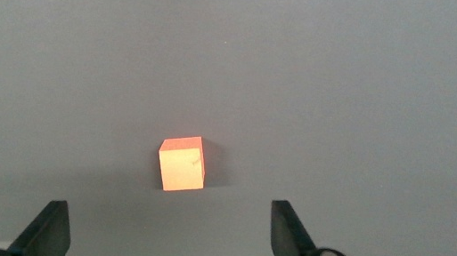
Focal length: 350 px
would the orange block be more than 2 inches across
yep
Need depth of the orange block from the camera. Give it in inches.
about 19.9 inches
